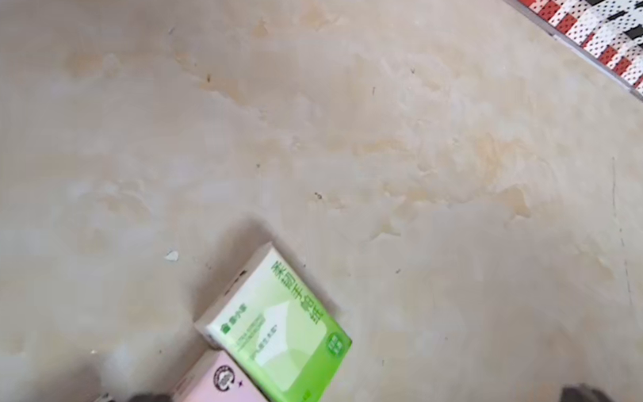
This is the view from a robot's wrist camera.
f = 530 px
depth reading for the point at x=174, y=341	298 mm
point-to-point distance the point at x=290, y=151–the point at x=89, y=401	166 mm
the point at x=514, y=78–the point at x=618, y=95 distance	197 mm
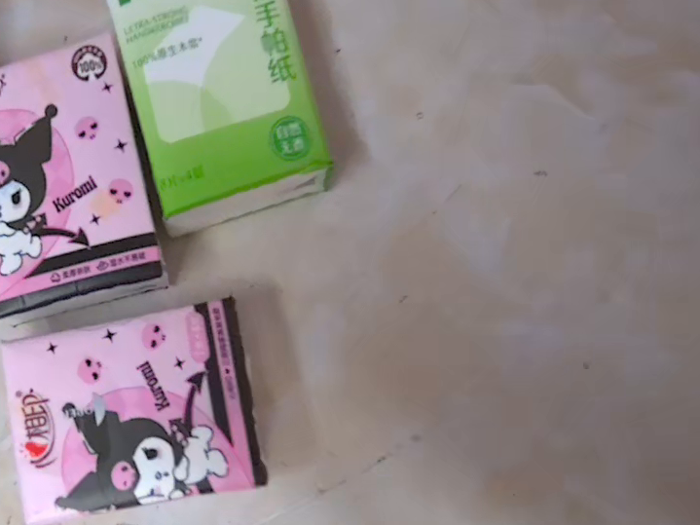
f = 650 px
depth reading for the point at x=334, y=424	218 mm
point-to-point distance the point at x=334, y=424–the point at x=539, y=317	72 mm
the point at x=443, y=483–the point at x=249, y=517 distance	61 mm
